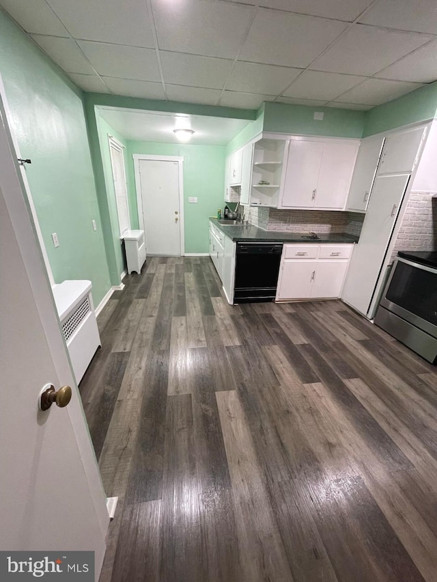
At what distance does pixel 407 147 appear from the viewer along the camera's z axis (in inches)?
95.2

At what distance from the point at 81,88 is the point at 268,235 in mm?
2800

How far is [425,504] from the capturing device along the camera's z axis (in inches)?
47.9

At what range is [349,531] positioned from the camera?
1.11 m

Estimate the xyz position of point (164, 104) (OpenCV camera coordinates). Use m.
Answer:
(-0.68, -2.34, 2.87)

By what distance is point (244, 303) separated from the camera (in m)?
3.36

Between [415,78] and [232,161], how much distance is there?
2.79 meters

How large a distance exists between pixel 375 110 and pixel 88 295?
12.9 ft

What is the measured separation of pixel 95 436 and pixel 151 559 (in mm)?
738

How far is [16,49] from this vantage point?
161 centimetres

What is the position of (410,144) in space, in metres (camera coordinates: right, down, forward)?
(2.00, -1.53, 2.39)

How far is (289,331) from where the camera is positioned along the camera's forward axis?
107 inches

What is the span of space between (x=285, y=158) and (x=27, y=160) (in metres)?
2.77

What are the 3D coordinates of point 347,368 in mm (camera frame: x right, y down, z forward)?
(1209, 731, 2152)

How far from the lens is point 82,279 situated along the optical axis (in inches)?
103

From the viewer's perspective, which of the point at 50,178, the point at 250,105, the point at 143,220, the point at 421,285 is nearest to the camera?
the point at 50,178

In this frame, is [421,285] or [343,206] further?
[343,206]

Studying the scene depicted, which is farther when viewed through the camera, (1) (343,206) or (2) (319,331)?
(1) (343,206)

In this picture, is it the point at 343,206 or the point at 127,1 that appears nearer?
the point at 127,1

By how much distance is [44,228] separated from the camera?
187cm

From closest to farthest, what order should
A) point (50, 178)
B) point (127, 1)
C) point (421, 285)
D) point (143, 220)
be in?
point (127, 1), point (50, 178), point (421, 285), point (143, 220)

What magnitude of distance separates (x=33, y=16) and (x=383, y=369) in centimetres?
384

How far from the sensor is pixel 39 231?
68.5 inches
